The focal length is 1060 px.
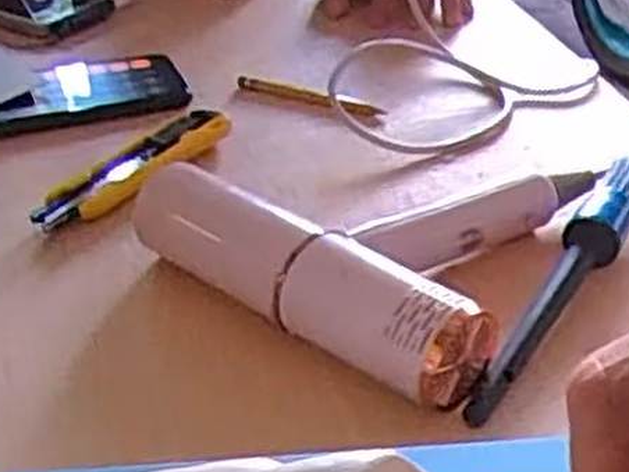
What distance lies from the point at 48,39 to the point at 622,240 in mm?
458

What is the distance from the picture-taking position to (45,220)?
1.885ft

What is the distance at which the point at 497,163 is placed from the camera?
2.107 feet

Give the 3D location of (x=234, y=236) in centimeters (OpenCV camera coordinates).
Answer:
(-3.8, 0.0, 50.9)

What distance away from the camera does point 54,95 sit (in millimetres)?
699

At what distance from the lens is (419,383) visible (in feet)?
1.415

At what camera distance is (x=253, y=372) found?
49.1 cm

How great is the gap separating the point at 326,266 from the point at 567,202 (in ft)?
0.584

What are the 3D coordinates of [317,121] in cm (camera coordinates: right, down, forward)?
(0.2, -7.3, 68.1)

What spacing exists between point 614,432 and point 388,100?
531mm

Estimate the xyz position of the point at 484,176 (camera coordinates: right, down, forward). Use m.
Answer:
(0.101, -0.035, 0.628)

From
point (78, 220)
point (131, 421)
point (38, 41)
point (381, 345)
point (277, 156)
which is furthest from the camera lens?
point (38, 41)

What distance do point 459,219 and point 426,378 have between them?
0.120 meters

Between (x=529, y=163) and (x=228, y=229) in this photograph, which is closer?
(x=228, y=229)

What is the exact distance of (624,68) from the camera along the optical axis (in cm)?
229.4

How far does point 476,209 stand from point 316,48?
0.293m

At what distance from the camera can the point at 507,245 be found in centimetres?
55.9

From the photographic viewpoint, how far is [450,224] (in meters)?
0.523

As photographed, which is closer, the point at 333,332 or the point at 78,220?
the point at 333,332

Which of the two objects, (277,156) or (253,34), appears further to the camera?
(253,34)

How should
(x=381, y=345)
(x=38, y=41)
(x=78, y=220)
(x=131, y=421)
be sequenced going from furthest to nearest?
(x=38, y=41) > (x=78, y=220) > (x=131, y=421) > (x=381, y=345)

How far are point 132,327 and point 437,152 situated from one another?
239 millimetres

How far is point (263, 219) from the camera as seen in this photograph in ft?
1.642
